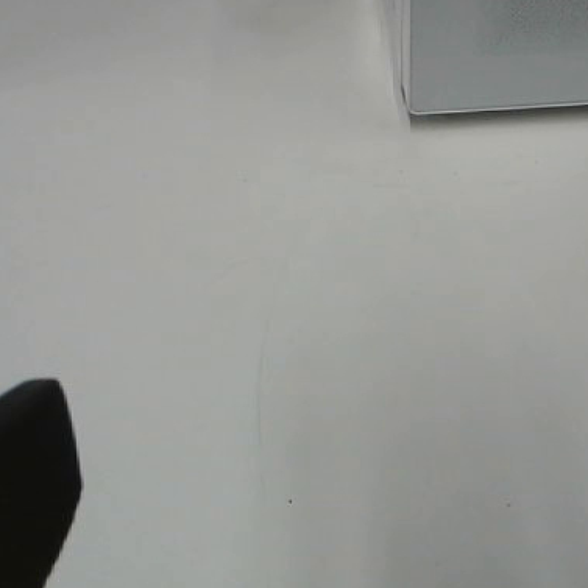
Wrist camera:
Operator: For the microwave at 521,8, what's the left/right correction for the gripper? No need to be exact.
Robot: Something like 9 centimetres right.
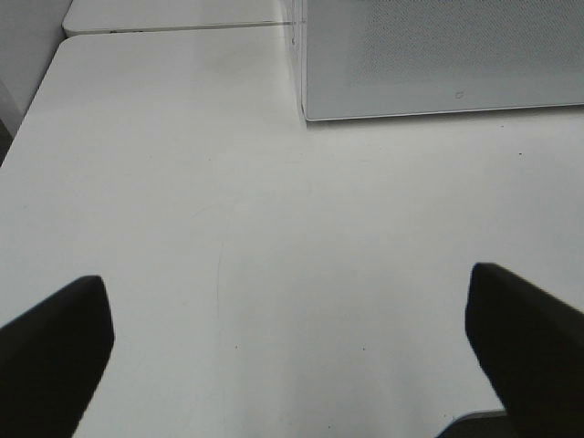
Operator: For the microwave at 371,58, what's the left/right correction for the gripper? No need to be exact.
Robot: Something like 9 centimetres right.
